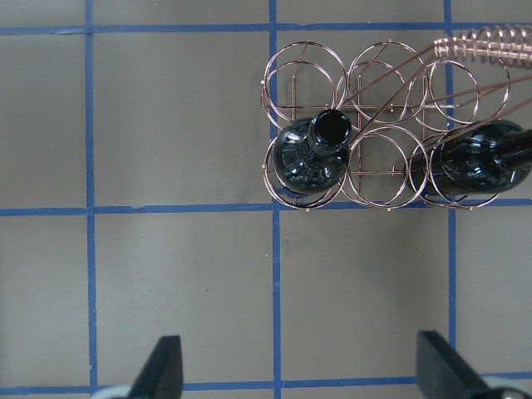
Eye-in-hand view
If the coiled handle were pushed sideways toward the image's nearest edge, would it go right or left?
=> right
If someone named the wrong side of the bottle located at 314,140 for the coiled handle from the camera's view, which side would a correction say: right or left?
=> right
